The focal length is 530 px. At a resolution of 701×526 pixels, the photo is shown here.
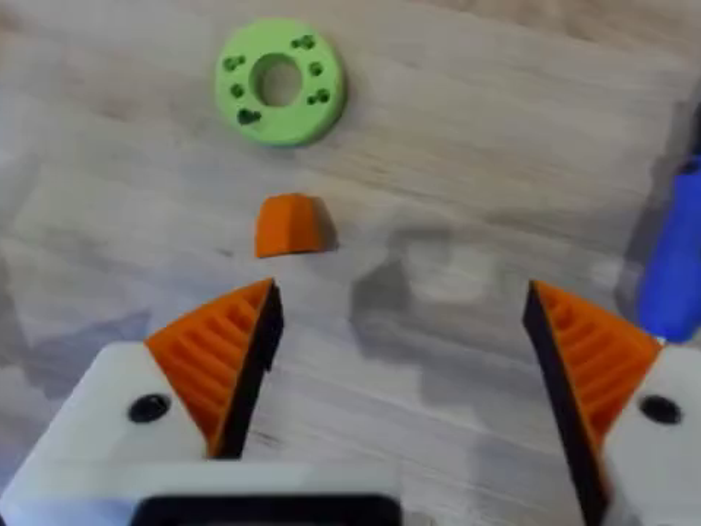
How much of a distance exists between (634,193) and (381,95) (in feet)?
0.62

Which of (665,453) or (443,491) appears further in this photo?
(443,491)

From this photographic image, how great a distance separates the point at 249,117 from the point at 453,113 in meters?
0.14

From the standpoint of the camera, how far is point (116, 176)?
16.25 inches

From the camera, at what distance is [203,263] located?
0.41 m

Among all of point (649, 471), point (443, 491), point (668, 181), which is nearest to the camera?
point (649, 471)

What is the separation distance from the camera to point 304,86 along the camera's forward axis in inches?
14.45

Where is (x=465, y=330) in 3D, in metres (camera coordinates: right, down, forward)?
(0.082, 0.049, 0.377)

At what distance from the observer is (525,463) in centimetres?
37.7

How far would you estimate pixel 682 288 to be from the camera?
0.31 meters

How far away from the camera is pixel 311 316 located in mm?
395

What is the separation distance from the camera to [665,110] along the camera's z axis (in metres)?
0.35

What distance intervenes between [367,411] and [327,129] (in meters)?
0.21

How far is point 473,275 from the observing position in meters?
0.37

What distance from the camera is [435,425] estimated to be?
15.18 inches

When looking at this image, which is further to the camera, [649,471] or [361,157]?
[361,157]

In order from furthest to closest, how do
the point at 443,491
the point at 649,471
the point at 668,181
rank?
the point at 443,491
the point at 668,181
the point at 649,471

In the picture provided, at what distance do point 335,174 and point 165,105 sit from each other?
0.446 feet

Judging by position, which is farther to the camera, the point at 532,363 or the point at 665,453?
the point at 532,363

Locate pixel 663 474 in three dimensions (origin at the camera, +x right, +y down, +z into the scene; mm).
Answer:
(60, 41, 99)

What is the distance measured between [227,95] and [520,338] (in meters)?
0.27

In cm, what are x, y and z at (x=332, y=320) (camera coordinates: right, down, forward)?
(-1.3, 4.2, 39.3)

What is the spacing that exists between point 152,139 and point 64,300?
0.461 feet
